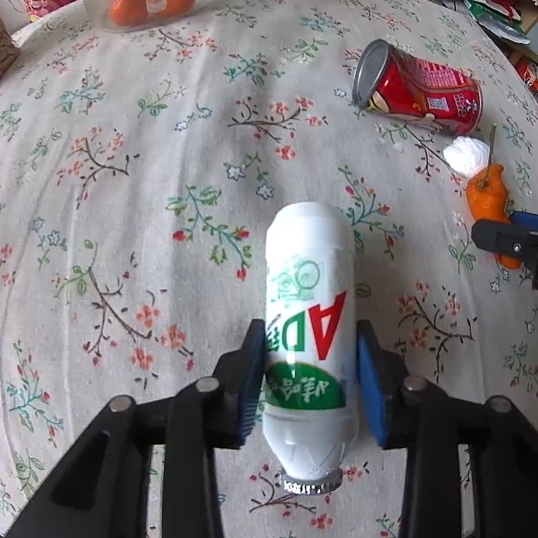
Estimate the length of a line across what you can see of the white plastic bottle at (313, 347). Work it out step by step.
Actual span ≈ 3.3 cm
Edges: (265, 347), (356, 347)
Span in pixels = 356 − 265 = 91 px
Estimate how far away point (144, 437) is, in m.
0.06
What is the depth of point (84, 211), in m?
0.12
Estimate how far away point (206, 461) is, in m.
0.05
